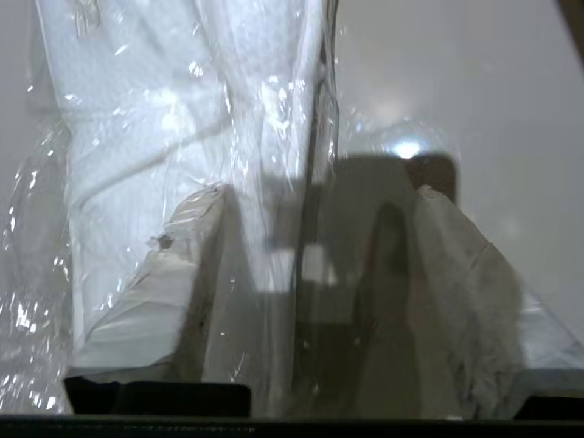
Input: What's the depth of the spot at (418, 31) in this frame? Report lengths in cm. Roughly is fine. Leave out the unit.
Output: 15
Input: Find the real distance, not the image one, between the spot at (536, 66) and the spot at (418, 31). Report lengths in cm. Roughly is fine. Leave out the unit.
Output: 5
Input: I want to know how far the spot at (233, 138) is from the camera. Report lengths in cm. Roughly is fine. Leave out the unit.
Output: 15
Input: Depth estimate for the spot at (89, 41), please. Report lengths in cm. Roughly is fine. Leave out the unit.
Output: 15
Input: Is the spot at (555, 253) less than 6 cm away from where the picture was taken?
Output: No
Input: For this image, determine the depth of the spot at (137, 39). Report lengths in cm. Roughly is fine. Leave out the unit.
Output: 15
